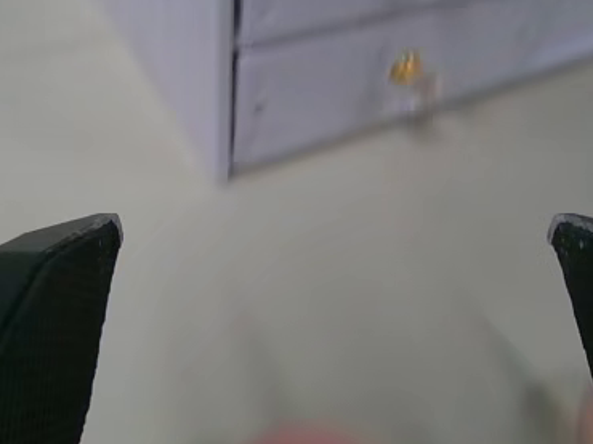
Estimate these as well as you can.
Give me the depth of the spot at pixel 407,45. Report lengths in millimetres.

Roughly 244 mm from the viewpoint.

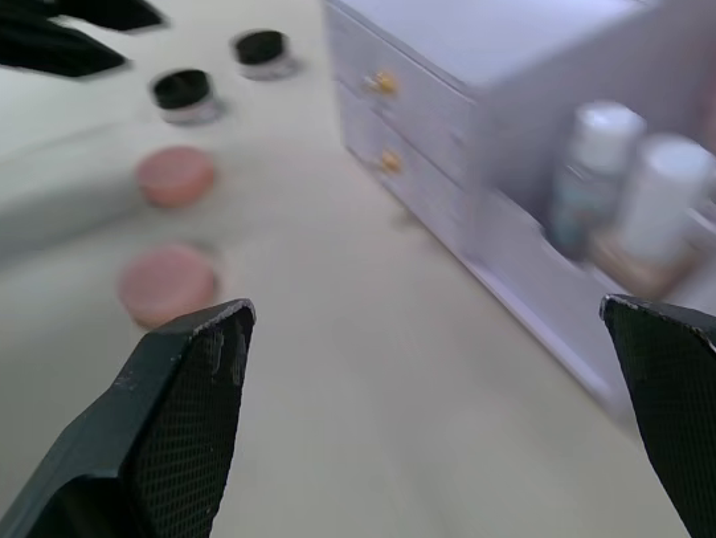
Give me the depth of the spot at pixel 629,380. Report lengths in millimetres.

Roughly 90 mm from the viewpoint.

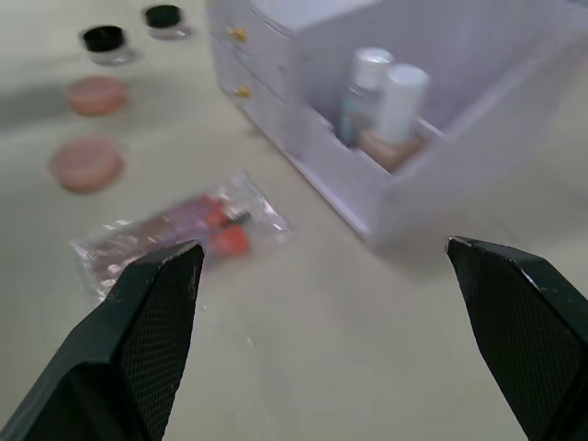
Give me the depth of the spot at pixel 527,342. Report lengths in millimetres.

Roughly 68 mm from the viewpoint.

